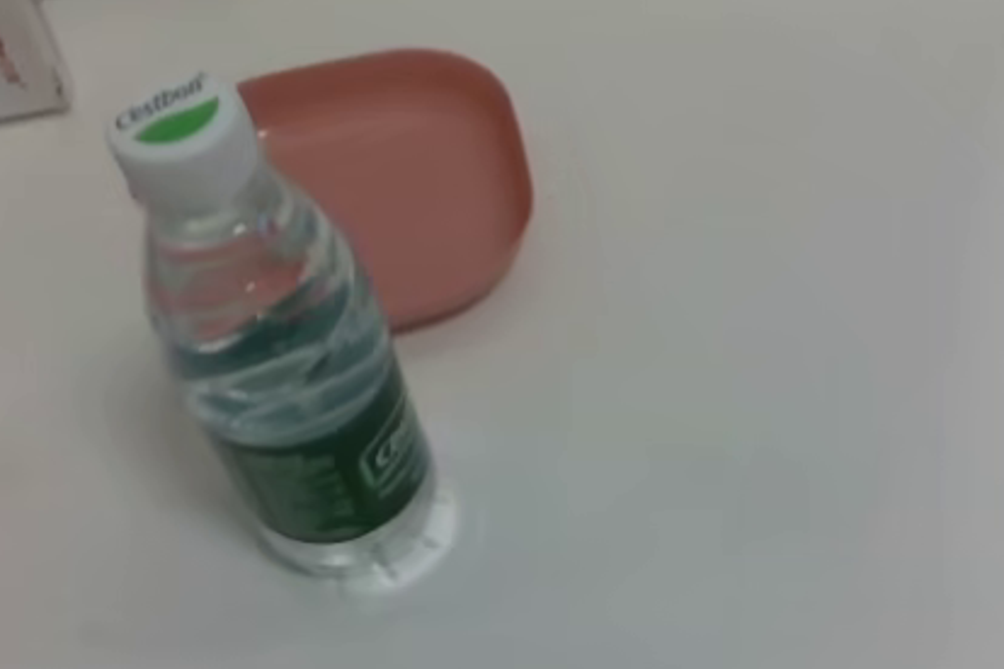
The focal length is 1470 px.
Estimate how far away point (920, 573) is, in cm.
40.8
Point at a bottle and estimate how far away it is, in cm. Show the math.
Location: (263, 306)
Edges: (172, 374), (372, 292)
Span in pixels = sqrt((372 - 172)**2 + (374 - 292)**2) = 216 px
Physical span ~ 5.2 cm
Depth = focal length * physical span / span in pixels = 1470 * 5.2 / 216 = 35.4 cm
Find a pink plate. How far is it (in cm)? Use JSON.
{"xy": [403, 141], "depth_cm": 53.8}
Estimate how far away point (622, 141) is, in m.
0.53
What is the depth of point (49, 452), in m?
0.47
